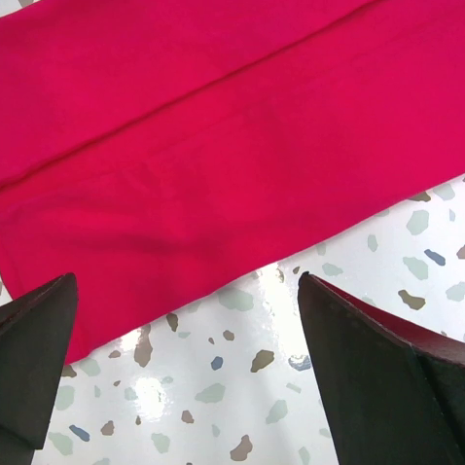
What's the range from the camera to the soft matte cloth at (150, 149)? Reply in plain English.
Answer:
The soft matte cloth at (150, 149) is at a depth of 26.5 centimetres.
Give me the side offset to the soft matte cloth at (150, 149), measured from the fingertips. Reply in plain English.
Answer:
The lateral shift required before the jaws line up with the soft matte cloth at (150, 149) is 2.6 centimetres to the left.
